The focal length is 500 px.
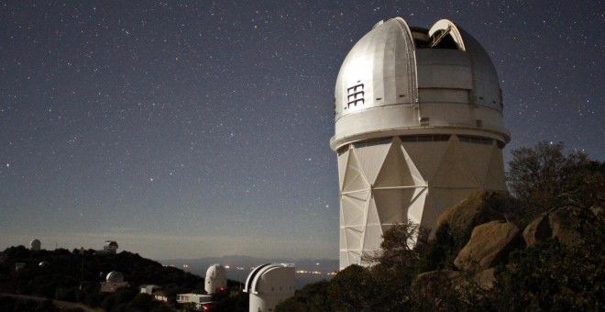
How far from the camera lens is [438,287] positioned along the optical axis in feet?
37.8

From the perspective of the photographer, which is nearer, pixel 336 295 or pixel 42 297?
pixel 336 295

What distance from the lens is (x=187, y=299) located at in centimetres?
3972

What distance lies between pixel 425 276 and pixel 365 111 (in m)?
14.8

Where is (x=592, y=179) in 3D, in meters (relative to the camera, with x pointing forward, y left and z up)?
(12.69, -7.35, -0.59)

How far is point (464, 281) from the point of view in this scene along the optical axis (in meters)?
14.0

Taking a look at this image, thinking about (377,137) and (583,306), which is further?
(377,137)

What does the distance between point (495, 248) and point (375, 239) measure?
515 inches

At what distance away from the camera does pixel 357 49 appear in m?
31.0

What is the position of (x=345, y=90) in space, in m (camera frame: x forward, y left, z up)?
(30.64, -2.61, 4.01)

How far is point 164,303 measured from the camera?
125ft

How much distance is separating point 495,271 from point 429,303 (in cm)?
278

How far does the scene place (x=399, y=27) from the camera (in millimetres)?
30312

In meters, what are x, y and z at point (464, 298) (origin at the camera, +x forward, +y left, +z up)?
(11.06, -3.58, -3.15)

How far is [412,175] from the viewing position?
92.0ft

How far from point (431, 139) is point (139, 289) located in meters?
30.3

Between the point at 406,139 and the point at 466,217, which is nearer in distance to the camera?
the point at 466,217

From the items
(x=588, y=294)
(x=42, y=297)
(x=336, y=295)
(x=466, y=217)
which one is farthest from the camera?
(x=42, y=297)

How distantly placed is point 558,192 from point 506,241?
5.23 metres

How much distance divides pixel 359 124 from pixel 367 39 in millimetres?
5523

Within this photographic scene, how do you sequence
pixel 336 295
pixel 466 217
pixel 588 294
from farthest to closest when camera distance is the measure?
1. pixel 466 217
2. pixel 336 295
3. pixel 588 294

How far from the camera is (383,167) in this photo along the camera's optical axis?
28391mm

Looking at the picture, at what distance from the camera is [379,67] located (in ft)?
93.7
